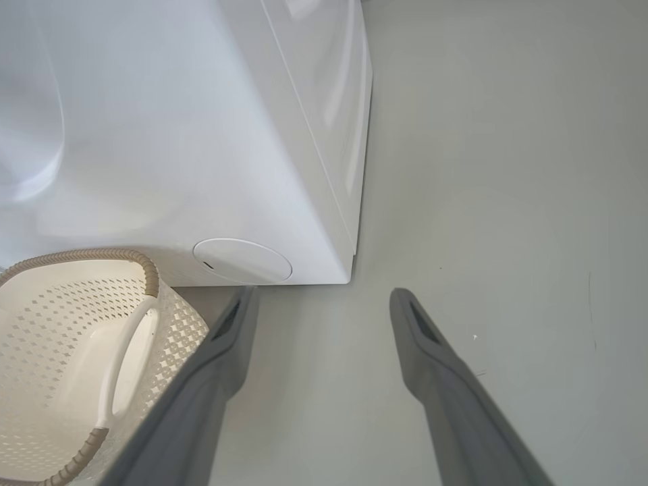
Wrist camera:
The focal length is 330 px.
> Less than 480mm between the lens and the washer at (186, 135)? Reply YES or NO.
YES
> Taking depth into account, what's the distance between the washer at (186, 135) and the point at (304, 456)? Reply in plain English.
My estimate is 288mm.
> Does the point at (617, 46) lie beyond 200mm of the camera? Reply YES or NO.
YES
> The point at (123, 92) from the point at (184, 248), distance? Reply in plain English.
Best guess: 176mm.
> What's the z-distance of the point at (568, 320) from the camera? Reply in plain English.
303mm.
